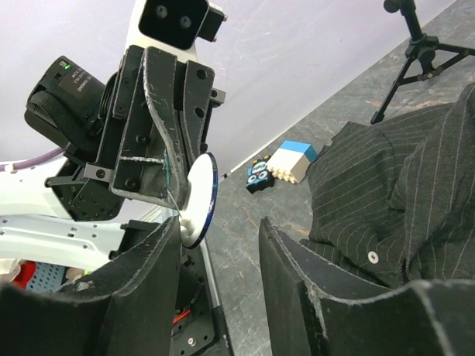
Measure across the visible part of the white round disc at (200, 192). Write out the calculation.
True span ≈ 4.2 cm
Endpoints: (188, 248), (210, 153)
Span in pixels = √((210 − 188)² + (248 − 153)²) = 98 px
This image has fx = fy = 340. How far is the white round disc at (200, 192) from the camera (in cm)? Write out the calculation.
Depth = focal length × true span ÷ span in pixels = 340 × 4.2 ÷ 98 = 14.6 cm
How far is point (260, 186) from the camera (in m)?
0.587
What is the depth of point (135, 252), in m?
0.100
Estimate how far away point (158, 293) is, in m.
0.092
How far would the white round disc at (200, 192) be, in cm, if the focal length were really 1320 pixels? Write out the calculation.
Depth = focal length × true span ÷ span in pixels = 1320 × 4.2 ÷ 98 = 56.6 cm
